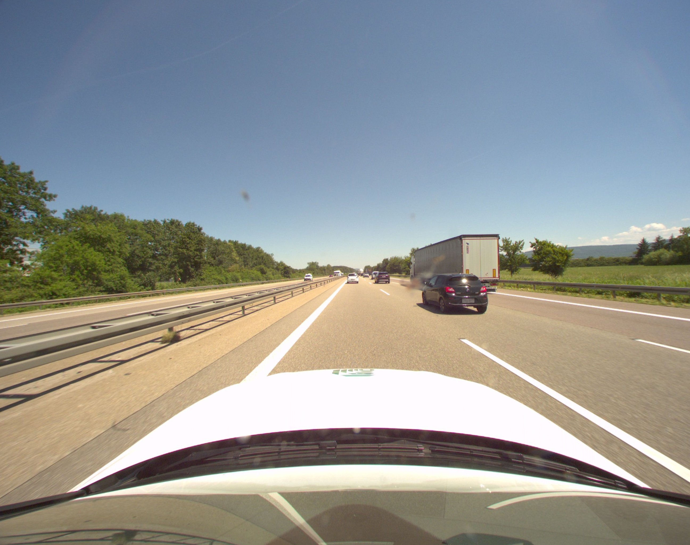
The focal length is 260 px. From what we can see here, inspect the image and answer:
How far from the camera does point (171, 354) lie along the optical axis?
5.09 meters

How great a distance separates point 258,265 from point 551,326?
8044cm

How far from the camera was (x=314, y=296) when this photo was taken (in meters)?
17.2

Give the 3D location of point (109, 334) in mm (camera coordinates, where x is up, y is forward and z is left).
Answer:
(-1000, 4134, 3855)

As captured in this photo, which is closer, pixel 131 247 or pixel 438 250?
pixel 438 250

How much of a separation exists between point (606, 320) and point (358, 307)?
26.9 ft

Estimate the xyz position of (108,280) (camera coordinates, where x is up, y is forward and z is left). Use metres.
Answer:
(-0.99, 26.65, 24.91)

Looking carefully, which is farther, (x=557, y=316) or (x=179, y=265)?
(x=179, y=265)

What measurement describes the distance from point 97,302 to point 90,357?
24.5 meters

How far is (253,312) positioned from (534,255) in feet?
92.8

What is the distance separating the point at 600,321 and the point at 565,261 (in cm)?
2079

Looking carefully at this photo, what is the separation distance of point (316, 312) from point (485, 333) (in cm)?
613

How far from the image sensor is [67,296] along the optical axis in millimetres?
22158

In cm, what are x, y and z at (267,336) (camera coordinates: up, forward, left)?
(-158, 630, 202)

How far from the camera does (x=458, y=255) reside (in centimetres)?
1805

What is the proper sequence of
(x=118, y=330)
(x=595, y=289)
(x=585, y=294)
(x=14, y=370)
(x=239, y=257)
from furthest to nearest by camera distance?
(x=239, y=257), (x=595, y=289), (x=585, y=294), (x=118, y=330), (x=14, y=370)

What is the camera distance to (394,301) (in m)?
13.6

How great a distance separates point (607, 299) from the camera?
1320cm

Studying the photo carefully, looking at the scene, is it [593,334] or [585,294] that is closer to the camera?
[593,334]

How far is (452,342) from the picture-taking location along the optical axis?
5462mm

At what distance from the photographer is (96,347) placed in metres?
3.93

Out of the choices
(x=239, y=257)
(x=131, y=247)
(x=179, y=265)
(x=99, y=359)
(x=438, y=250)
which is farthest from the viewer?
(x=239, y=257)

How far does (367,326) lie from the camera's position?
7.26 m
